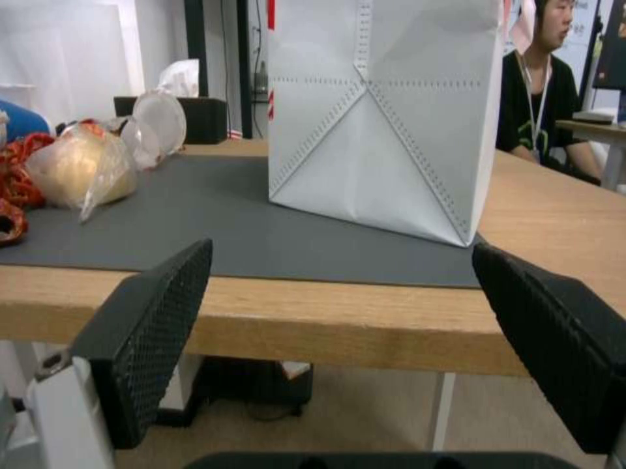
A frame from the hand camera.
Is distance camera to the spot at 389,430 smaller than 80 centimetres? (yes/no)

no

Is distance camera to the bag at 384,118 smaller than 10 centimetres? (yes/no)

no

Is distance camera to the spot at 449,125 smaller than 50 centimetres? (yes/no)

yes

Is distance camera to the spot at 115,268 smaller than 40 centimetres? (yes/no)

yes

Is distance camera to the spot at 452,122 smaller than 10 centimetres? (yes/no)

no

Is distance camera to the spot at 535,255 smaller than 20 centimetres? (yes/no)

no

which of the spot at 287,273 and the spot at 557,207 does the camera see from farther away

spot at 557,207

